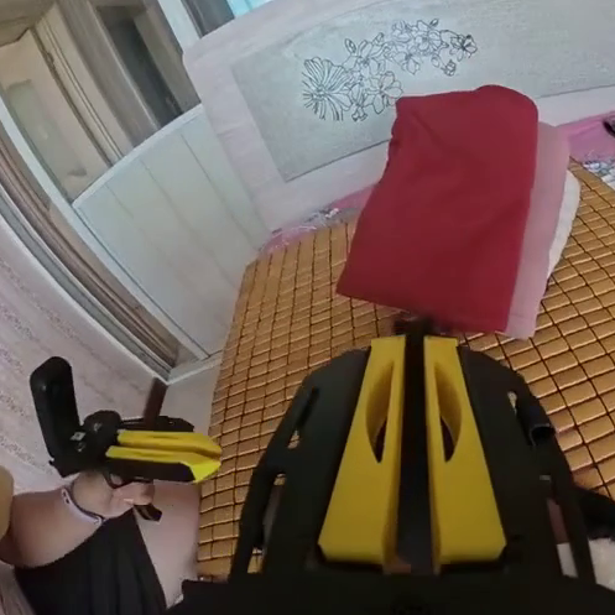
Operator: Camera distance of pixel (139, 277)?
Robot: 1279 millimeters.
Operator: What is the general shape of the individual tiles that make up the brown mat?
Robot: Rectangular.
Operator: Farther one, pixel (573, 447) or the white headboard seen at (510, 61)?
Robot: The white headboard seen at (510, 61).
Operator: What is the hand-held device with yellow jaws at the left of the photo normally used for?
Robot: Gripping and picking up objects.
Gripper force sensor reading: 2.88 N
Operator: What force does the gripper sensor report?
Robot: 2.88 N.
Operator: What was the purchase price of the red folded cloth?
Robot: The photo cannot show its price.
